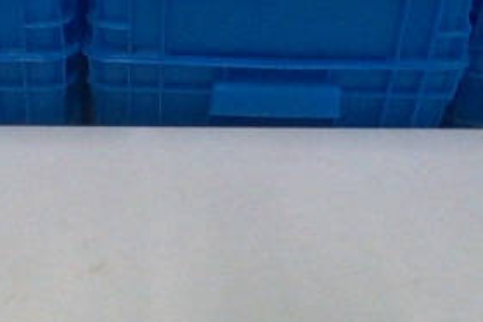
### How long is the big crate near [134, 90] please?
It measures roughly 30.0 centimeters.

### The big crate near [134, 90] — depth?
Depth: 58.0 centimeters.

